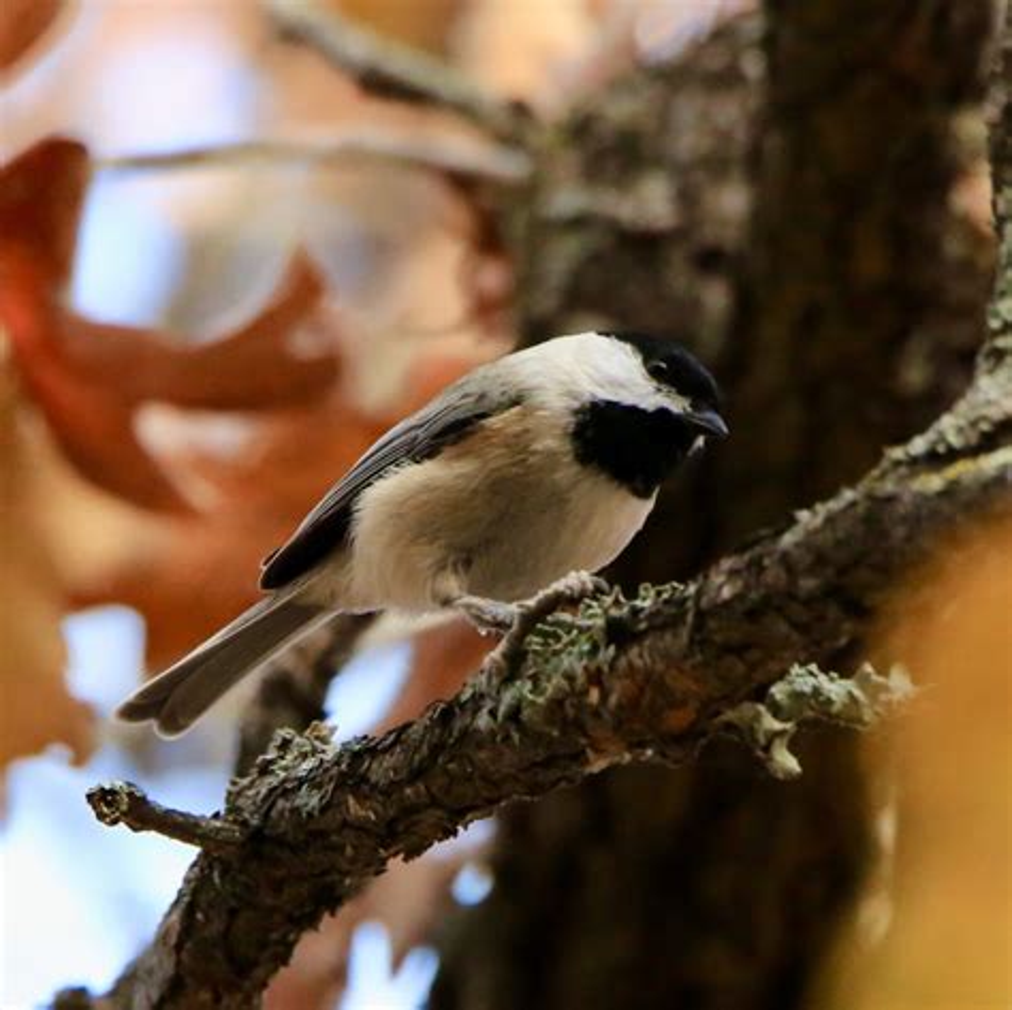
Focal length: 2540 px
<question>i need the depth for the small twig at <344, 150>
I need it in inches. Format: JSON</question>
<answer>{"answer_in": 19.3}</answer>
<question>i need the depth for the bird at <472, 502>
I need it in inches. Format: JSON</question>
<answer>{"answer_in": 15.9}</answer>
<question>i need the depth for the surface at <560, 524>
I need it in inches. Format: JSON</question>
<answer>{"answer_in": 15.8}</answer>
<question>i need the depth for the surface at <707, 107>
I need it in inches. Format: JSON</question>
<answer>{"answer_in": 21.2}</answer>
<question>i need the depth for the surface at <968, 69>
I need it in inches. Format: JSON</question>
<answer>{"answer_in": 17.9}</answer>
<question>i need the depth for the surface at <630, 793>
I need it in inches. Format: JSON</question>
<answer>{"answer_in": 18.7}</answer>
